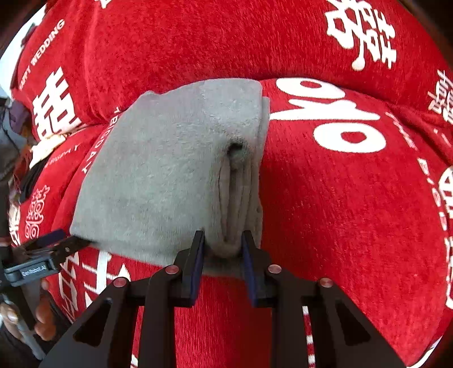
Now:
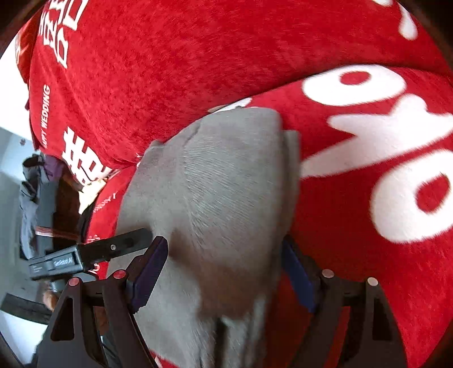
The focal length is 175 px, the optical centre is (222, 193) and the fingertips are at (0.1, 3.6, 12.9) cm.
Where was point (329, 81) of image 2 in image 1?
[294, 82]
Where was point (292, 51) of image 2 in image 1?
[277, 60]
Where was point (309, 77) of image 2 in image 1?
[281, 78]
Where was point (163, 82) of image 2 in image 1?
[186, 49]
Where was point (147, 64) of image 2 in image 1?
[183, 32]
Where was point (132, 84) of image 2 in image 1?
[161, 41]
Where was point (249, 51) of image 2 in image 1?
[251, 51]
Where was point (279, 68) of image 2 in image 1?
[264, 67]
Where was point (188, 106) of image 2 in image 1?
[191, 73]
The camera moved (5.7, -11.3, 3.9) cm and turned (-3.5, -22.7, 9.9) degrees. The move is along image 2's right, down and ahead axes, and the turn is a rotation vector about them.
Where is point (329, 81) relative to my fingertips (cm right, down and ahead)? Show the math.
In image 1: (294, 82)
Lens distortion: too large to triangulate
Estimated depth ≈ 12.8 cm
Right of the camera ≈ 11.2 cm
Down from the camera ≈ -11.7 cm
From the fingertips = (right, down, depth) − fingertips = (11.2, -11.7, 12.8) − (0.1, 3.6, 12.9) = (11.1, -15.3, -0.1) cm
Is that point where the fingertips would close? no
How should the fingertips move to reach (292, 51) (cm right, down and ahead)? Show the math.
In image 1: (277, 60)
Lens distortion: too large to triangulate
Estimated depth ≈ 12.3 cm
Right of the camera ≈ 7.2 cm
Down from the camera ≈ -14.4 cm
From the fingertips = (right, down, depth) − fingertips = (7.2, -14.4, 12.3) − (0.1, 3.6, 12.9) = (7.1, -18.0, -0.6) cm
Is that point where the fingertips would close? no
